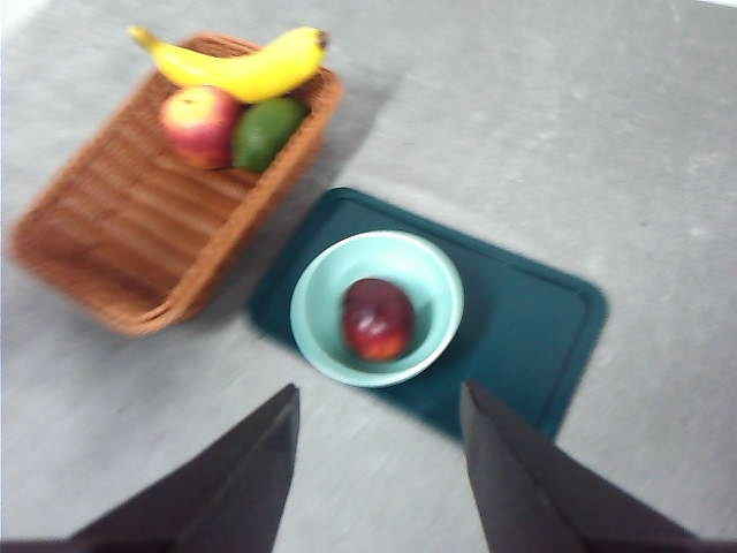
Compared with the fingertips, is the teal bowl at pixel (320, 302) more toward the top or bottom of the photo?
top
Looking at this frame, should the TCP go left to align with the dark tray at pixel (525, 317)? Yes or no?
no
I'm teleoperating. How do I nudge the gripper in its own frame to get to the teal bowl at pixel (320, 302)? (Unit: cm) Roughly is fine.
left: 4 centimeters, down: 10 centimeters and forward: 27 centimeters
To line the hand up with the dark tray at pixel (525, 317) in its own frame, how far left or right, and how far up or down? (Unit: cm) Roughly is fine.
right: 12 centimeters and down: 11 centimeters
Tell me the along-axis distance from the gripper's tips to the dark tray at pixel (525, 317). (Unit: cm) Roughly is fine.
27 centimeters
